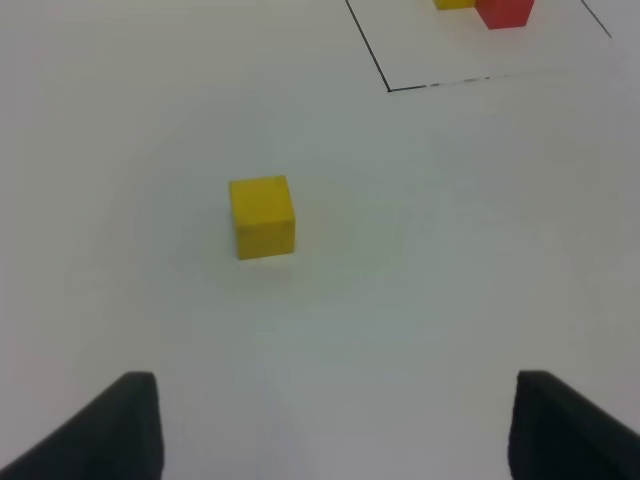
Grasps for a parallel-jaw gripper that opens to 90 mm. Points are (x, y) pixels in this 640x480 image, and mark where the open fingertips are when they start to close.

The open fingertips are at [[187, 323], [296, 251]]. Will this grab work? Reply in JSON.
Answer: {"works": false, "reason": "finger_hits_object"}

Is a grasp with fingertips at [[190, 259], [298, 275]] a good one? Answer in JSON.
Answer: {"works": false, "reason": "slips"}

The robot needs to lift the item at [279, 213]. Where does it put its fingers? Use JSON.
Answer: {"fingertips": [[218, 232], [306, 222]]}

